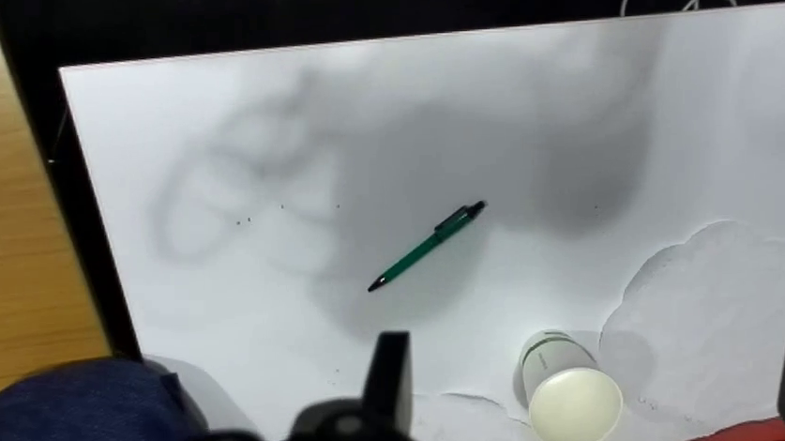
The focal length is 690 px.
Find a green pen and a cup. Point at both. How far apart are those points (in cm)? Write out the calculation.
Green pen: at (470, 210), depth ≈ 66.0 cm
Cup: at (574, 396), depth ≈ 62.1 cm
Difference in the image plane ≈ 19.6 cm
Depth difference = 66.0 - 62.1 = 3.9 cm
Distance = √(difference in the image plane² + depth difference²) = √(19.6² + 3.9²) = 20.0 cm
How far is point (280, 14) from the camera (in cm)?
132.7
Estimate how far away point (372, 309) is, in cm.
69.3
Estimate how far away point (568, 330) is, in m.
0.731
